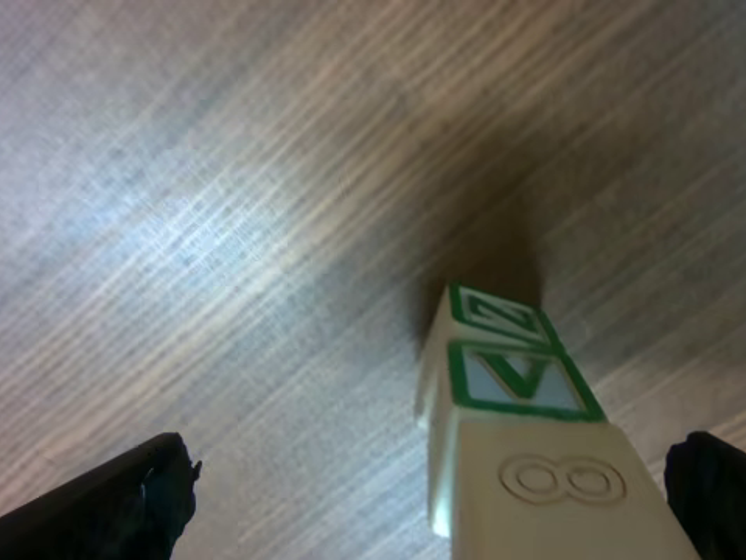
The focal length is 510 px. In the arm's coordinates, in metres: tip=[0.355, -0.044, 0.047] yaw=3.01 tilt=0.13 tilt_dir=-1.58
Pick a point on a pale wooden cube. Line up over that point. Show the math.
Pale wooden cube: at (558, 498)
Going straight down, the gripper lands at: (432, 460)
Gap right in the image ~ 0.019 m
Gap up in the image ~ 0.010 m, ignoring height (the point only appears below the landing spot because of the viewpoint)
Image right, in the arm's axes = (cos(yaw), sin(yaw)) = (cos(3.01), sin(3.01)) = (-0.991, 0.131)
Image up, in the arm's axes = (-sin(yaw), cos(yaw)) = (-0.131, -0.991)
Move = gap right * image right + gap up * image up = 0.019 * (-0.991, 0.131) + 0.010 * (-0.131, -0.991) = (-0.020, -0.007) m
Target = tip + move = (0.355, -0.044) + (-0.020, -0.007) = (0.335, -0.051) m
Distance to move = sqrt((-0.020)**2 + (-0.007)**2) = 0.021 m
Already lined up (within 0.02 m)? 0.021 >= 0.02, so no
